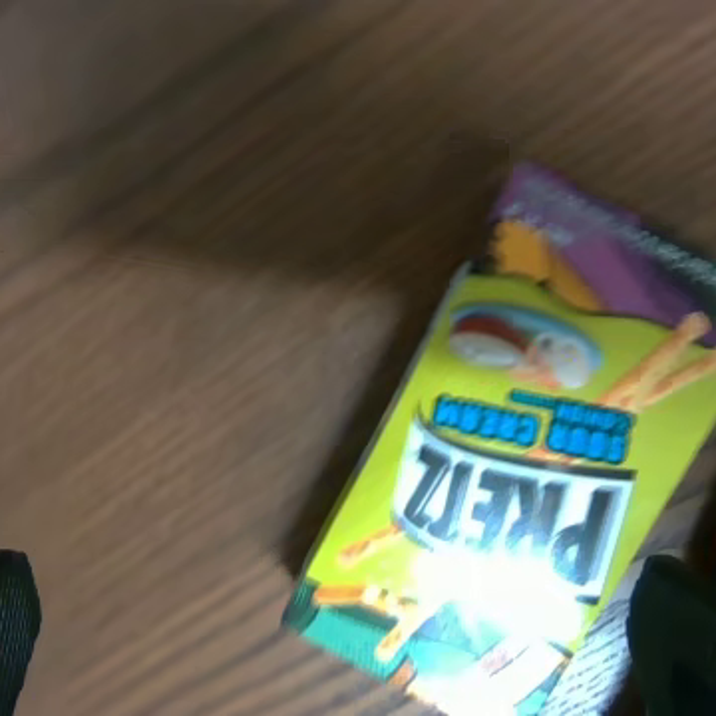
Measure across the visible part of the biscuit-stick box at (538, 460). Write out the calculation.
Actual size ~ 7.9 cm
Opposite edges: (402, 384), (652, 524)
Size in pixels = sqrt((652 - 402)**2 + (524 - 384)**2) = 287 px
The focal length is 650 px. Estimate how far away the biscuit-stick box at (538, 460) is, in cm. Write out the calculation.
Depth = focal length * actual size / size in pixels = 650 * 7.9 / 287 = 17.9 cm
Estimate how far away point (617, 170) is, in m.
0.194
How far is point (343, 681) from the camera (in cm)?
21.9
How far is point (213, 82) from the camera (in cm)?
20.9
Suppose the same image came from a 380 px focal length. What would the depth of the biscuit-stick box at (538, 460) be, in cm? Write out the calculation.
Depth = focal length * actual size / size in pixels = 380 * 7.9 / 287 = 10.5 cm
